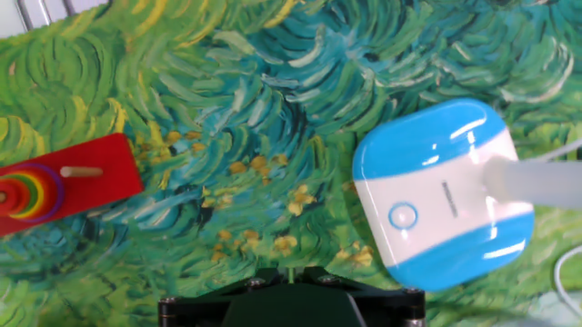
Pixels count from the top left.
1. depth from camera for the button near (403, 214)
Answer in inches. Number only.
15.2
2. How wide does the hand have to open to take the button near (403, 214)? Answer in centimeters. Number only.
2.6
